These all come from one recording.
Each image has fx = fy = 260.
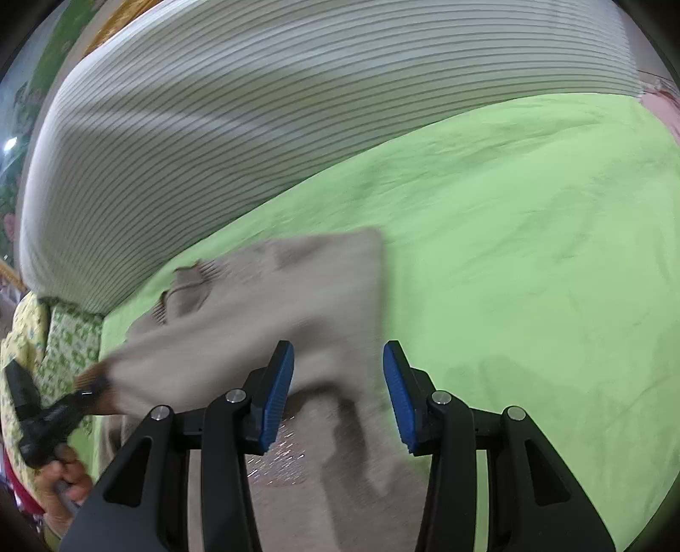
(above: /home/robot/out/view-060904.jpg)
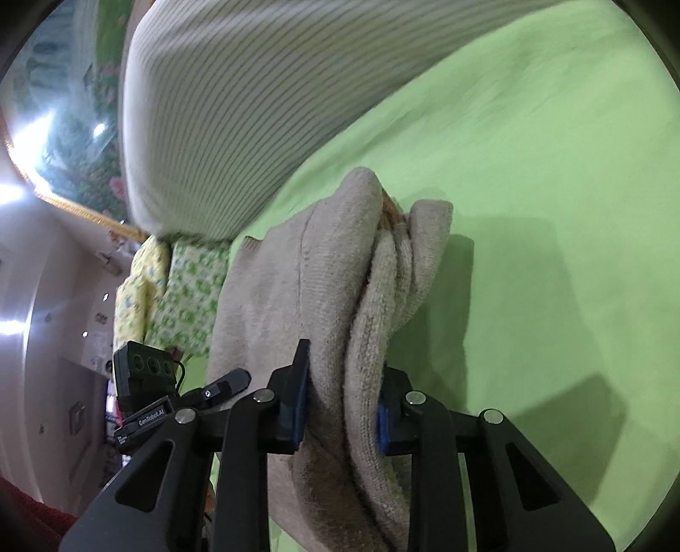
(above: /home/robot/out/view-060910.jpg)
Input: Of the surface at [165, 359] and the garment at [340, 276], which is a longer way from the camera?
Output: the surface at [165, 359]
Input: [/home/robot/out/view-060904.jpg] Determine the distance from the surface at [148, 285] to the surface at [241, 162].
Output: approximately 28.4 cm
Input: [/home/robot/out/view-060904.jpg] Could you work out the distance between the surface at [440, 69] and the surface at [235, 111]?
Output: approximately 22.8 cm
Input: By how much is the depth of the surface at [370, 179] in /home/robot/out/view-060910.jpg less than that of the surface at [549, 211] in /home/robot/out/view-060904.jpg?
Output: 5.6 cm
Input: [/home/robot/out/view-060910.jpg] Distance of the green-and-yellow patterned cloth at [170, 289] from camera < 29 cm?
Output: nope
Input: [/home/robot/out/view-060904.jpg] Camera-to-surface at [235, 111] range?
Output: approximately 21.2 cm
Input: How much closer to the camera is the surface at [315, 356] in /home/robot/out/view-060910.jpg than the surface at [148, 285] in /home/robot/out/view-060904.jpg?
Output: 27.2 cm
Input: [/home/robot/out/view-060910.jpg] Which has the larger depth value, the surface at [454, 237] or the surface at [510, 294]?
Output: the surface at [454, 237]
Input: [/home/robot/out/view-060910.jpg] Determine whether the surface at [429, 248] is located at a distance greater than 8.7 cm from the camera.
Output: yep
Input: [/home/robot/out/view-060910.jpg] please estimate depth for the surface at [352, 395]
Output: approximately 8.3 cm
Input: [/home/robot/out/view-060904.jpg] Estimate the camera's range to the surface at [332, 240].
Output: approximately 25.4 cm
